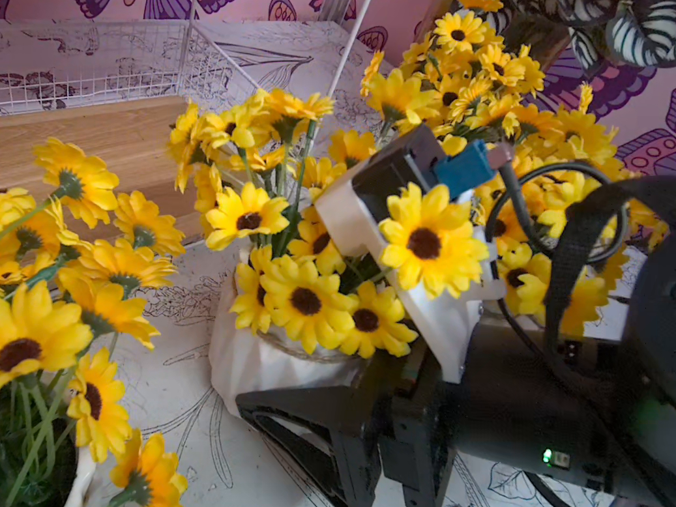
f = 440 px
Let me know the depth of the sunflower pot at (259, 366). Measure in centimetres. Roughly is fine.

21 cm

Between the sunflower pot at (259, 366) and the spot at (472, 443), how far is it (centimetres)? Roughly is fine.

10 cm

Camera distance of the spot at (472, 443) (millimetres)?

206 mm

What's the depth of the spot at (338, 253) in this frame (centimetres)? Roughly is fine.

18 cm

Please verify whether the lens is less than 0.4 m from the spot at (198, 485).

yes

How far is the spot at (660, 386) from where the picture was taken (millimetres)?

133 mm

